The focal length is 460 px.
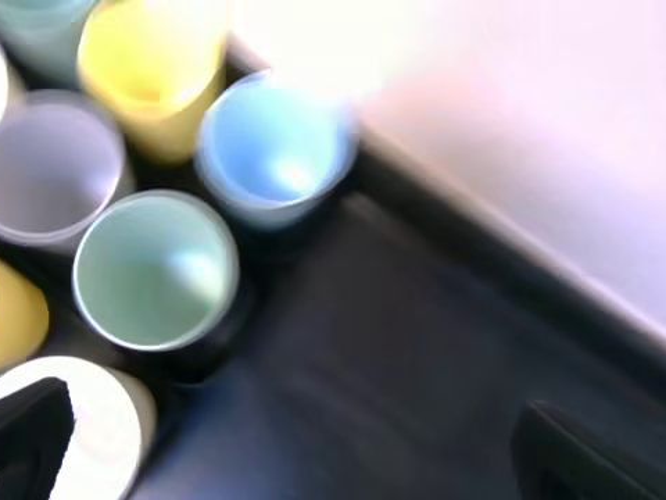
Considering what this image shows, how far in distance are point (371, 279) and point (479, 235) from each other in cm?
7.5

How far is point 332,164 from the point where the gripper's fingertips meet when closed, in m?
0.167

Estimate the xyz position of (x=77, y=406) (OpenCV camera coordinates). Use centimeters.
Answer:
(-11.5, 7.0, 19.2)

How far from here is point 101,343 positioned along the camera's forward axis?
0.278m

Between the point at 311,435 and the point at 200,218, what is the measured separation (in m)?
0.158

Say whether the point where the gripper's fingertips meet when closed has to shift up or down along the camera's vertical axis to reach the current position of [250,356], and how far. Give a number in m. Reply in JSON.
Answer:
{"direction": "down", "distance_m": 0.034}

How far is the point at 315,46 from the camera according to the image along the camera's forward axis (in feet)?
0.936

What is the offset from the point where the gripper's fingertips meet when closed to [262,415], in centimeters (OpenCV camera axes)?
(-3.6, 7.0, 18.9)

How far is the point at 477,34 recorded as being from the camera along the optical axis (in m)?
0.311

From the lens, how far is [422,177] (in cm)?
28.4

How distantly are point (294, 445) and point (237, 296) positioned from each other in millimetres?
101

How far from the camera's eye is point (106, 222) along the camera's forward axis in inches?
8.41

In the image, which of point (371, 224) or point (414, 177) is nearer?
point (414, 177)

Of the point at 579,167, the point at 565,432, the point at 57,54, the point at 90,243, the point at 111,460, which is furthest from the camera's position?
the point at 579,167

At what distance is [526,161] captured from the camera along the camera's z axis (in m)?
0.289

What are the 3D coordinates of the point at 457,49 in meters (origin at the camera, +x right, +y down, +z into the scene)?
(0.080, -0.130, 0.304)

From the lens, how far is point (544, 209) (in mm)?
281

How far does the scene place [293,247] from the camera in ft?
1.000

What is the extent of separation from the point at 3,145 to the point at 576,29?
36.8 cm

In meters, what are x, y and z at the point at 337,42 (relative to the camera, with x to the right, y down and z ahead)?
(0.002, -0.131, 0.288)

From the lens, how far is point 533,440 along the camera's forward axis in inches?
3.69

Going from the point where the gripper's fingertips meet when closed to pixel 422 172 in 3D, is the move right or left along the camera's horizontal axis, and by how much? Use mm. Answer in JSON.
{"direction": "right", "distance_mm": 63}

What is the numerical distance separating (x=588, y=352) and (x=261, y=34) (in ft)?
0.991

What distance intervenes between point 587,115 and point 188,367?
0.304 meters

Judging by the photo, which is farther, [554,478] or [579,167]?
[579,167]

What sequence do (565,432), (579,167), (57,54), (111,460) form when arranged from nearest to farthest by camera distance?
(565,432) → (111,460) → (57,54) → (579,167)
